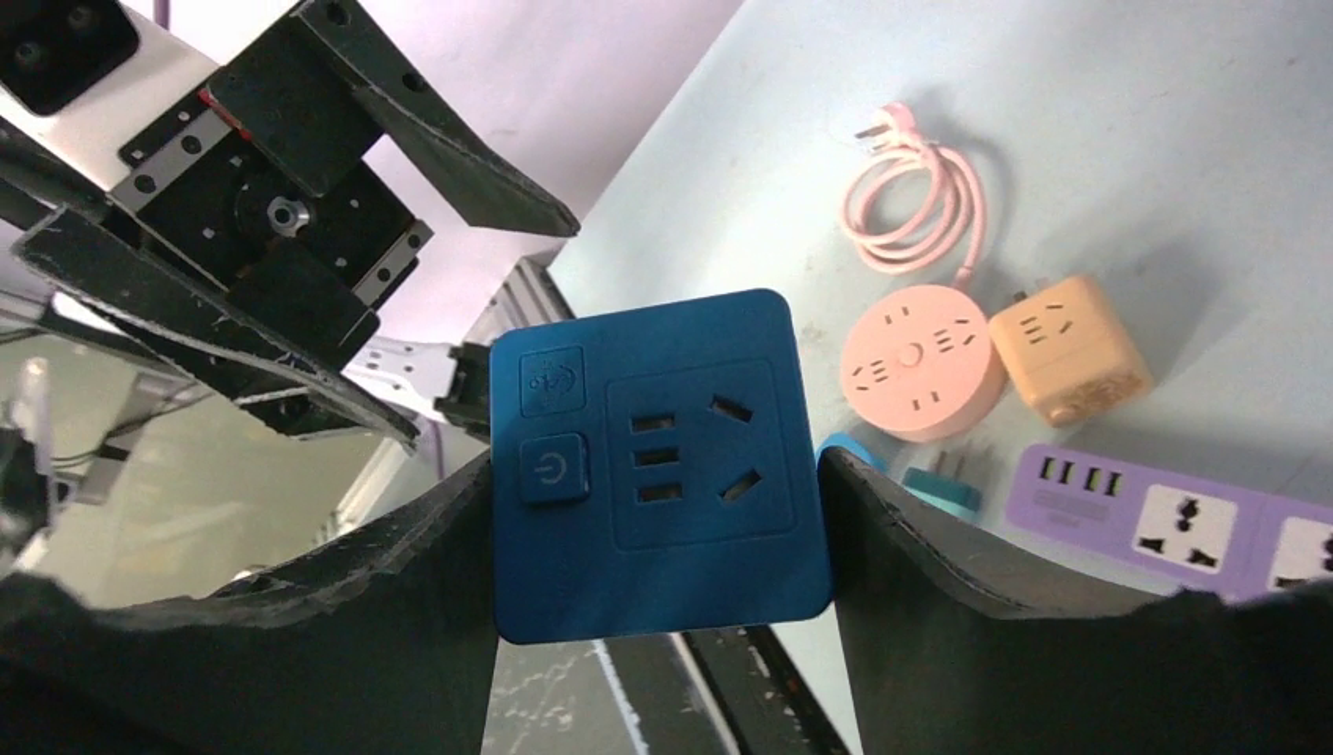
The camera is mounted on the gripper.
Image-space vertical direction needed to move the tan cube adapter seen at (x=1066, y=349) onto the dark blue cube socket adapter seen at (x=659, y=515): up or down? Down.
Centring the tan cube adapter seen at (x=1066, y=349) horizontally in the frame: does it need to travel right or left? Left.
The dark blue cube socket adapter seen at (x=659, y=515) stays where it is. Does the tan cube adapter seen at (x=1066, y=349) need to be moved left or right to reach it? Left.
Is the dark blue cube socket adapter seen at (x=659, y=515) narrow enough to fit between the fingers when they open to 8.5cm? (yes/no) Yes.
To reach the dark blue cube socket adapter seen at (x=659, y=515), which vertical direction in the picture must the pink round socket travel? Down.
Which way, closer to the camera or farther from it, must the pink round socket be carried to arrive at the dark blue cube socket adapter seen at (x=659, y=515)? Closer.
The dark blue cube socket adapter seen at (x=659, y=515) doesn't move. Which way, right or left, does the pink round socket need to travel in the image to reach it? Left.
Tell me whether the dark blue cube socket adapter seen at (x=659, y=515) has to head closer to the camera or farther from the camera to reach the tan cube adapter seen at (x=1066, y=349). Farther.
